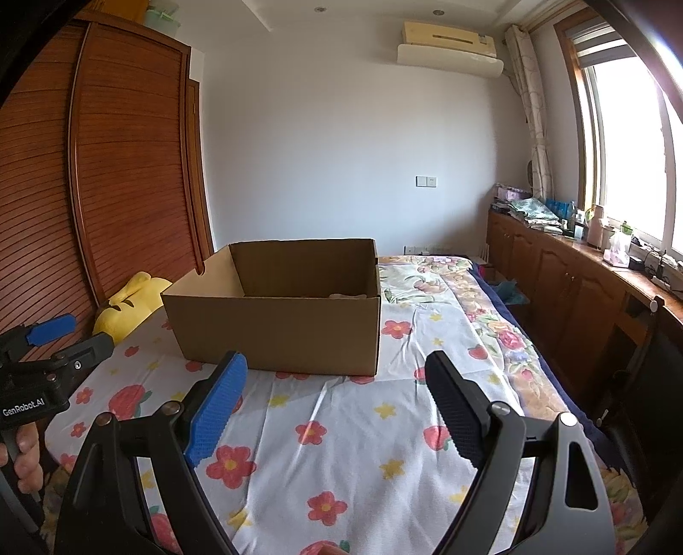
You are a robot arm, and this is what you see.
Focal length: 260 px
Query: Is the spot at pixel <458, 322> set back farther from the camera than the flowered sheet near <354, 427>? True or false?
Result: true
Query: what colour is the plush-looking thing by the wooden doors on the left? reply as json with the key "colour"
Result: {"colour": "yellow"}
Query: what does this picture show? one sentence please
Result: a bedroom seen from a gripper's camera, with an open cardboard box on a bed with patterned covers.
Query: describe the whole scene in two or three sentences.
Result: an open cardboard box sits on a bed covered with a white sheet printed with flowers, strawberries and stars. dark gripper jaws reach in from the bottom, and another gripper is held by a hand at the left edge. around the bed there are reddish-brown wooden doors, a plain white wall with an air conditioner, and a long wooden cabinet under a bright window.
